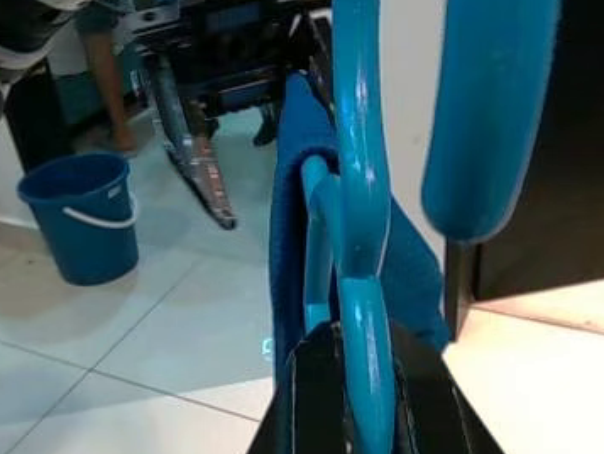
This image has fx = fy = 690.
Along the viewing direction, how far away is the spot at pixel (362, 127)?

The camera is 0.088 metres from the spot at pixel (362, 127).

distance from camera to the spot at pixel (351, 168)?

I'd estimate 0.087 metres.

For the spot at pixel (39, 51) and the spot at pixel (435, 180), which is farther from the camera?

The spot at pixel (39, 51) is further away.

